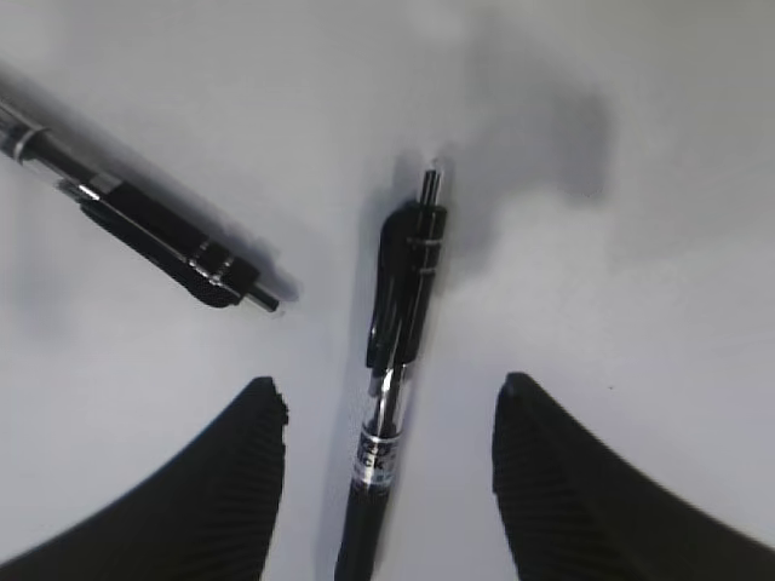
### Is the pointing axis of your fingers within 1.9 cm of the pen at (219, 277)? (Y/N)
N.

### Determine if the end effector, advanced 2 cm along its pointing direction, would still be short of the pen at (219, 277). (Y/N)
Y.

